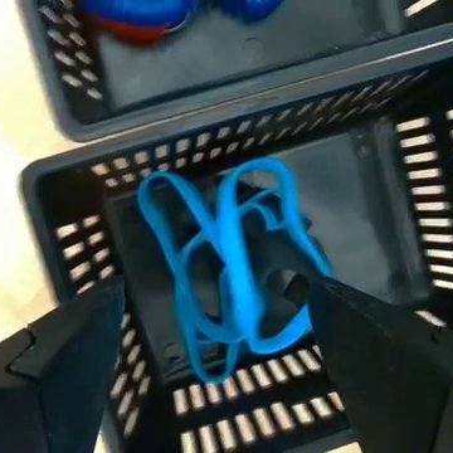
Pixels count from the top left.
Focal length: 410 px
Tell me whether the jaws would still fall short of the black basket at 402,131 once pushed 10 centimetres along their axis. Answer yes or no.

no

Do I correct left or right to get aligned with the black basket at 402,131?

right

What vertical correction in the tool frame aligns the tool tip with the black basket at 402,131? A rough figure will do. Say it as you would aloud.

three centimetres up

